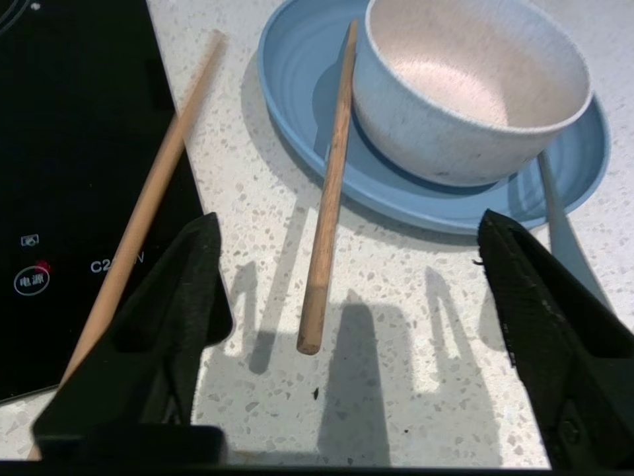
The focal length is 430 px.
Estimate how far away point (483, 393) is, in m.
0.181
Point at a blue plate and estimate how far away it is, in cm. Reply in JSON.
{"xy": [301, 43], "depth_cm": 26.4}
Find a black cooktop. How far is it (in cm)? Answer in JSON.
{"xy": [32, 108], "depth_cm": 21.7}
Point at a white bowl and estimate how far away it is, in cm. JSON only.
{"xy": [471, 78], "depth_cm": 25.8}
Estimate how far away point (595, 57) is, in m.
0.336
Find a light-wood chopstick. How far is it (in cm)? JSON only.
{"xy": [105, 306], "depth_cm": 16.6}
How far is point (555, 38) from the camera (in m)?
0.223
